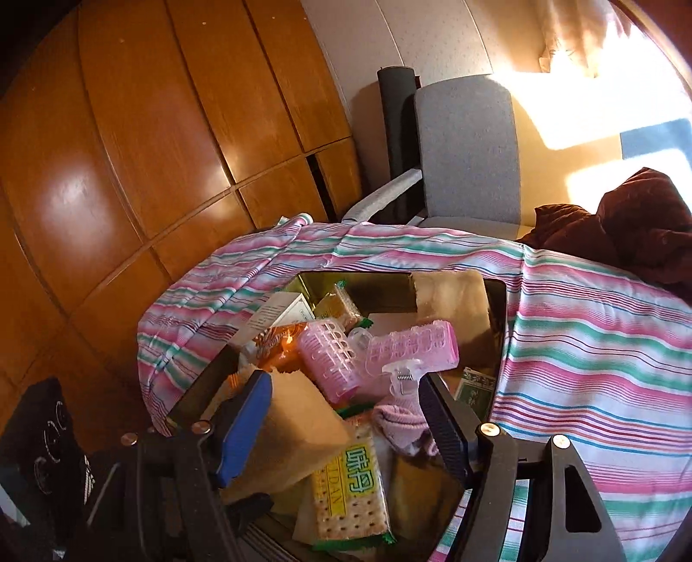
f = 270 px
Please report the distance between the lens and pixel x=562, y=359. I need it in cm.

18.6 cm

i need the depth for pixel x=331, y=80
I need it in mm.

1034 mm

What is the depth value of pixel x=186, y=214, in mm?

750 mm

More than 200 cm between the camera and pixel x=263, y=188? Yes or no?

no

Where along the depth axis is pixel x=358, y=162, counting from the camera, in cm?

131.1 cm

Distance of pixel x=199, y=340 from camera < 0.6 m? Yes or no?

yes

